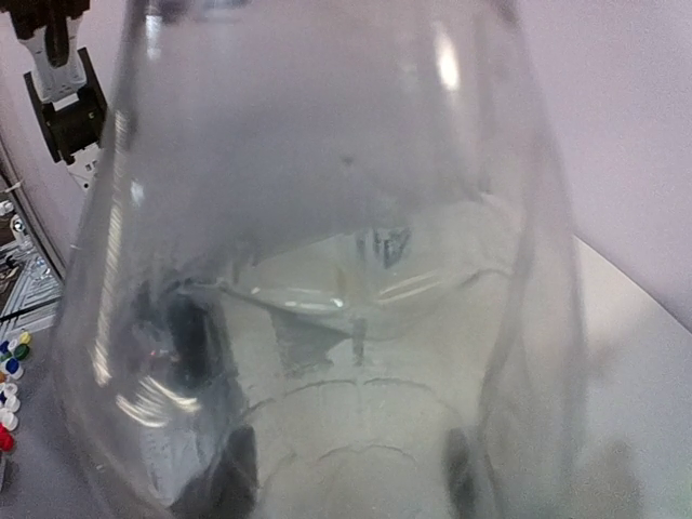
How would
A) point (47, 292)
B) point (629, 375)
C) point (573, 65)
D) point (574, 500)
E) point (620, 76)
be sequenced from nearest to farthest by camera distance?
point (574, 500) → point (629, 375) → point (620, 76) → point (573, 65) → point (47, 292)

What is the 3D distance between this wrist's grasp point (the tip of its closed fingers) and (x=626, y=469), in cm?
45.5

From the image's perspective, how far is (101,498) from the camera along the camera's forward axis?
1.119ft

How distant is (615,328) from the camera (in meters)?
0.479

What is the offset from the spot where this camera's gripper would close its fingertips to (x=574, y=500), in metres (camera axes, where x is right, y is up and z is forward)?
(0.258, -0.223, 0.209)

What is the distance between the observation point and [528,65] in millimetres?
644

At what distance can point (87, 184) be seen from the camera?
388 millimetres

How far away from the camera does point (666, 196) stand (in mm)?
448

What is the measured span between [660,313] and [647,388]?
0.177 meters

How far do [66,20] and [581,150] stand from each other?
801mm

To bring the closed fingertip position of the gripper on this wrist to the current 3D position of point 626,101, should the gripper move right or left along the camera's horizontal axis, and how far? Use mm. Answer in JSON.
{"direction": "right", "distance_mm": 475}

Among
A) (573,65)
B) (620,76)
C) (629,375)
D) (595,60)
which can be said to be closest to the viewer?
(629,375)

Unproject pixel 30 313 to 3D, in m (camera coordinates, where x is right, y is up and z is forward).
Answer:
(-0.751, -0.129, 0.642)

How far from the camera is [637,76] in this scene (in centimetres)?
42.3

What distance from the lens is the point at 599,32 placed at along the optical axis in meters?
0.454

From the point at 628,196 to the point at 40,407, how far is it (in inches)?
43.65

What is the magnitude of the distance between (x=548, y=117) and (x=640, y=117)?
0.731 ft

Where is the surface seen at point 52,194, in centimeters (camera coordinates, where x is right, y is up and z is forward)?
(-54.8, 11.9, 52.5)

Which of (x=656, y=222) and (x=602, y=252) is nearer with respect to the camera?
(x=656, y=222)

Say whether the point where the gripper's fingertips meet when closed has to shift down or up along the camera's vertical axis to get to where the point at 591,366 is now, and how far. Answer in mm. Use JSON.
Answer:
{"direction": "down", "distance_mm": 103}

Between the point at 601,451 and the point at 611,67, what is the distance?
0.601 metres

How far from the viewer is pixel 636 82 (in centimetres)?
43.1

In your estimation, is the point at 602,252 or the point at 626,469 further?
the point at 602,252

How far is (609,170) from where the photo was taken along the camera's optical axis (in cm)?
55.3

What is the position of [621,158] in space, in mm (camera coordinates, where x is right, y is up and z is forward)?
(489, 179, 518)

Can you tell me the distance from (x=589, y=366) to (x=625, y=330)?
0.370ft

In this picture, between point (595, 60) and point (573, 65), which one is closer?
point (595, 60)
